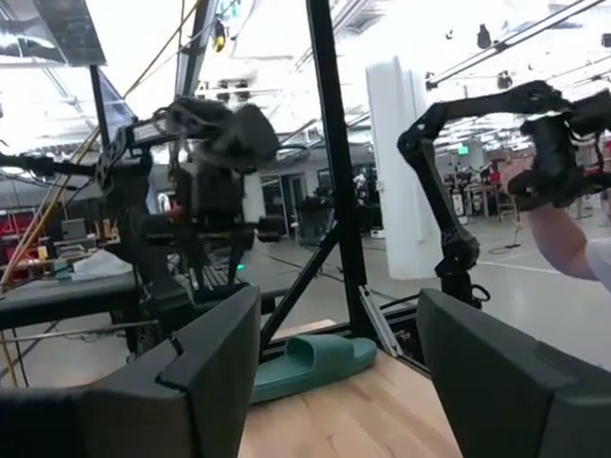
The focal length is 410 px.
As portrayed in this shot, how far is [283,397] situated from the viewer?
1.647ft

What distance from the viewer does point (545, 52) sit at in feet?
14.63

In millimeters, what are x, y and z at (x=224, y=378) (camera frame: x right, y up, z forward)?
(-14, -26, 71)

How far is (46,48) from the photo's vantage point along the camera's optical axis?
3296 mm

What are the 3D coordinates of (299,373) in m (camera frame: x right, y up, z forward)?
(-0.008, -0.190, 0.541)

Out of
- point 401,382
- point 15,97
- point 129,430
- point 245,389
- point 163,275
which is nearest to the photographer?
point 129,430

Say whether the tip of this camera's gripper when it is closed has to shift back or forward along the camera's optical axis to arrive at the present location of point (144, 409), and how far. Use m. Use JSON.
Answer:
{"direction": "back", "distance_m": 0.066}

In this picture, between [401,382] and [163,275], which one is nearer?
[401,382]

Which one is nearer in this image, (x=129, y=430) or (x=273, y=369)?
(x=129, y=430)

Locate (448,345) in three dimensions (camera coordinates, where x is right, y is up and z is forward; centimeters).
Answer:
(3.0, -2.5, 8.7)

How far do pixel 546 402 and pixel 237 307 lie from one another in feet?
0.19

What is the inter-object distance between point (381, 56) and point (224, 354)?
3.81m

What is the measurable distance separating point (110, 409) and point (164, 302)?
0.64 meters

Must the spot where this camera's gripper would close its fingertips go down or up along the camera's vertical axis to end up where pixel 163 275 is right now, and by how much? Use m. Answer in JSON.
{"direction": "down", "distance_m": 0.052}

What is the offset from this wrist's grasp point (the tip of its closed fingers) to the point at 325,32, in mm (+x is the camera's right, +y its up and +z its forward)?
(25, 374, 634)

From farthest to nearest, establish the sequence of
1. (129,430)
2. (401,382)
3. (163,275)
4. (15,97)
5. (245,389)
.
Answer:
(15,97) → (163,275) → (401,382) → (245,389) → (129,430)

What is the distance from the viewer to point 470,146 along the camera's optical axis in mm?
4443

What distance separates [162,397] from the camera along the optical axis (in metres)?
0.05

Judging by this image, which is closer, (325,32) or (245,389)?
(245,389)

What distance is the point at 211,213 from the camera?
525mm

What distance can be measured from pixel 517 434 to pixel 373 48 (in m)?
3.84

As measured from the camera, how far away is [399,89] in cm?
350.5

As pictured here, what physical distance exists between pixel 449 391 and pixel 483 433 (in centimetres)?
1.3

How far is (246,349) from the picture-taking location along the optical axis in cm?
8.5

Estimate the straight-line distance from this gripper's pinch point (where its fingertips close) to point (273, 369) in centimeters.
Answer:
48.3

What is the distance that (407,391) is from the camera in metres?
0.48

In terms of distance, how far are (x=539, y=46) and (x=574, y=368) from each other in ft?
17.80
